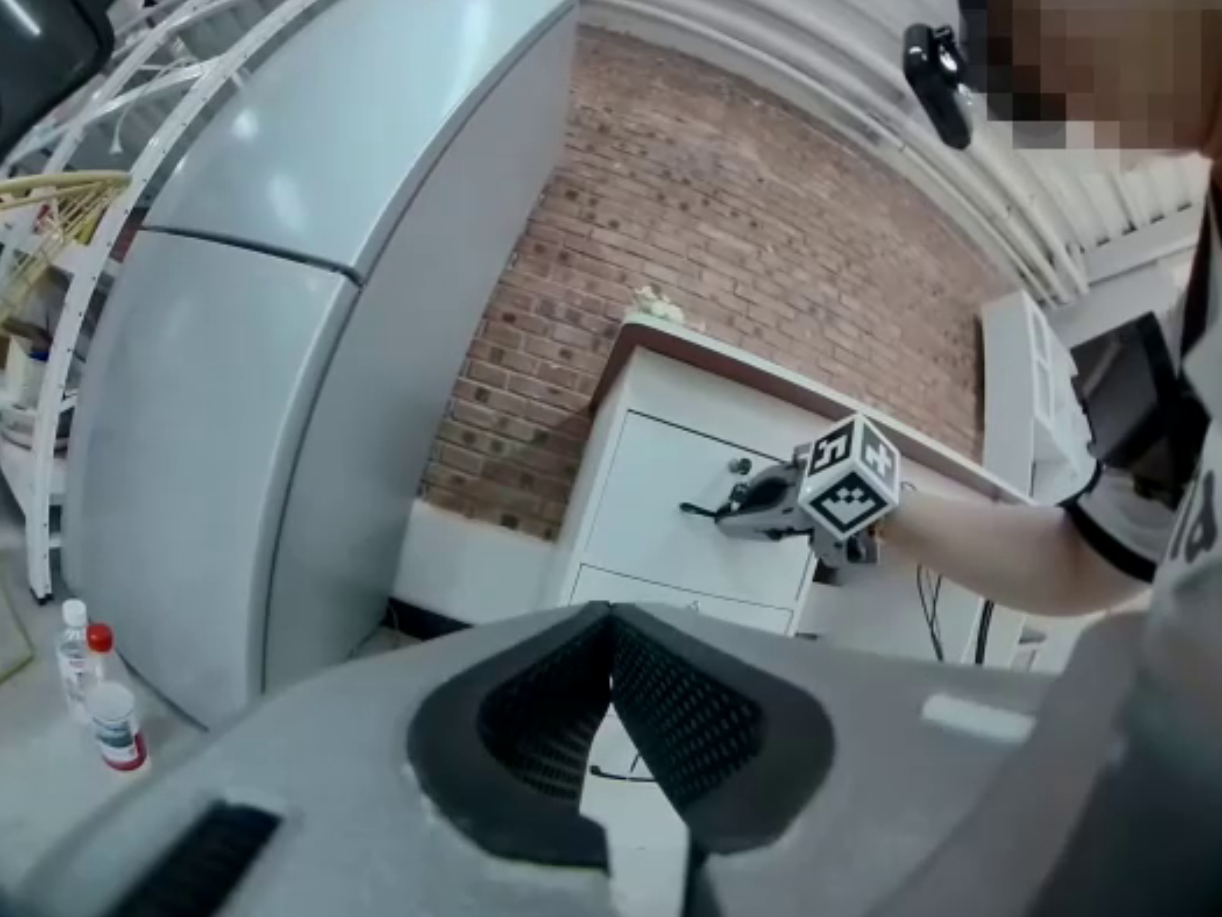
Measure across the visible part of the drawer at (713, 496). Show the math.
Actual span ≈ 18.7 cm
Edge pixels: (686, 588), (729, 446)
Span in the image = √((729 - 686)² + (588 - 446)²) = 148 px
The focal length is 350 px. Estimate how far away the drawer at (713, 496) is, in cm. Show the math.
Distance = focal length × actual span / span in the image = 350 × 18.7 / 148 = 44.2 cm
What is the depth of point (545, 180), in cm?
91.1
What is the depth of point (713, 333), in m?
1.041
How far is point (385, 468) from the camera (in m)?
0.594
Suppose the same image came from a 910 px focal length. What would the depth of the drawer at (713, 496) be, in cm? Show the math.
Distance = focal length × actual span / span in the image = 910 × 18.7 / 148 = 115.0 cm
